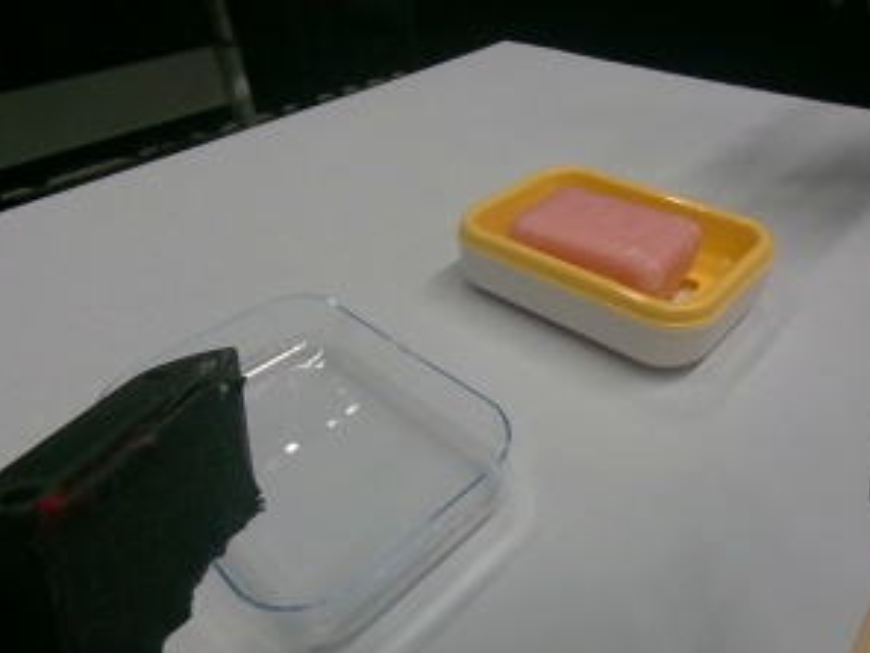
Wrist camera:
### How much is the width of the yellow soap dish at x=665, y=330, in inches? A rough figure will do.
That'd be about 5 inches.

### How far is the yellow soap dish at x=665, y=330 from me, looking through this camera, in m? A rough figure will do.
Roughly 0.25 metres.

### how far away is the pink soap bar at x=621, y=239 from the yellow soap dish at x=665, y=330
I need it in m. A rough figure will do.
It's about 0.05 metres.

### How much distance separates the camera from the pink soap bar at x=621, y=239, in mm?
The pink soap bar at x=621, y=239 sits about 274 millimetres away.

